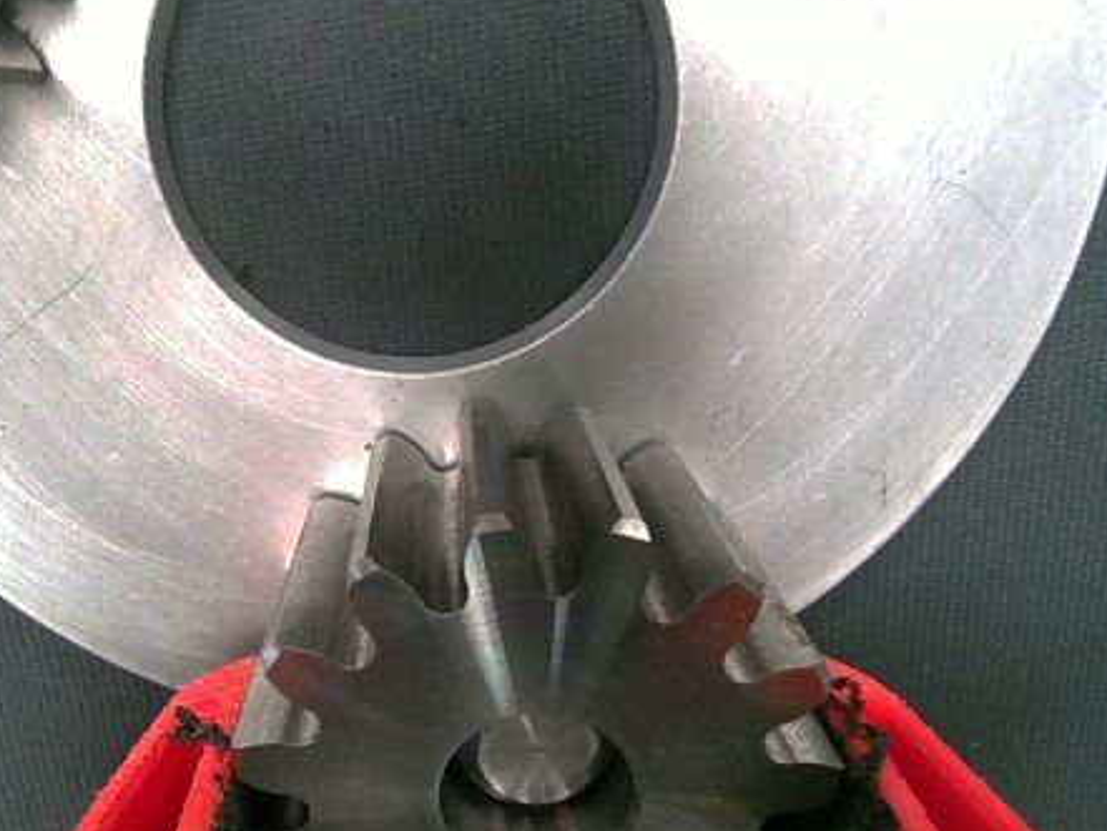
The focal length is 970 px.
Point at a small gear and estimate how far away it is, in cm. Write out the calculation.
Pixel: (538, 691)
Opposite edges: (272, 630), (802, 810)
Span in the image = √((802 − 272)² + (810 − 630)²) = 560 px
Physical span ≈ 4.5 cm
Distance = focal length × physical span / span in the image = 970 × 4.5 / 560 = 7.8 cm
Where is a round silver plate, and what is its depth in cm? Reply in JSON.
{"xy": [822, 305], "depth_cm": 9.5}
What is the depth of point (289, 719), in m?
0.077
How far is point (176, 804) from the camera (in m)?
0.072
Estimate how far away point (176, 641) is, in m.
0.108
